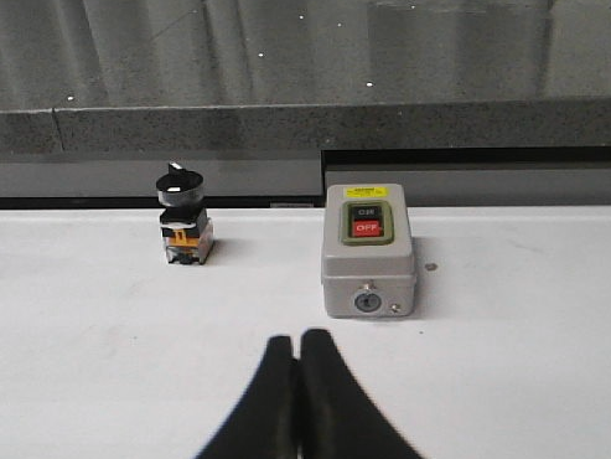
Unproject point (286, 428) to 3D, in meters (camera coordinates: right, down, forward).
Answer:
(-0.002, 0.026, 0.081)

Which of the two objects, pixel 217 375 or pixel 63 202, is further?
pixel 63 202

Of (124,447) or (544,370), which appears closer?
(124,447)

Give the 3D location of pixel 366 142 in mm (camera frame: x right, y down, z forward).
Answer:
(49, -70, 491)

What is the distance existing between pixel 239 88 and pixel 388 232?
21.6 centimetres

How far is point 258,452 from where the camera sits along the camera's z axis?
0.245 feet

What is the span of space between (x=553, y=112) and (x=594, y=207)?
0.100 metres

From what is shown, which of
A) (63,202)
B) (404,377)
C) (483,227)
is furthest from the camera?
(63,202)

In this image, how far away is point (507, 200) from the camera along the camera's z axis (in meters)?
0.525

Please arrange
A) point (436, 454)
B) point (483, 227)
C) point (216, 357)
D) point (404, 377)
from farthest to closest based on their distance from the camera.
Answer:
1. point (483, 227)
2. point (216, 357)
3. point (404, 377)
4. point (436, 454)

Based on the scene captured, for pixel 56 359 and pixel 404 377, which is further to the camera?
pixel 56 359

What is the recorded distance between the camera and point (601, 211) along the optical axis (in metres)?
0.506

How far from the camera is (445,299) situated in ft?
1.359

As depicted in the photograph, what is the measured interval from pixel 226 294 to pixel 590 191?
0.314 metres

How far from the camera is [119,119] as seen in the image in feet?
1.639

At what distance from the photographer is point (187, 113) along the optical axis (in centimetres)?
49.2

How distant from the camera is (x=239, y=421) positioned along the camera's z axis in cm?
8.2

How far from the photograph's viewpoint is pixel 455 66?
0.552 m

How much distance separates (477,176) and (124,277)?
29.8cm

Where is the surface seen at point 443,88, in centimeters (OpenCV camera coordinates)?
(11.2, -11.5, 50.0)

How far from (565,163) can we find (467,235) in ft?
0.343

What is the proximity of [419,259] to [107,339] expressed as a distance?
0.227m

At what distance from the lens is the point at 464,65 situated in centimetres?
55.5
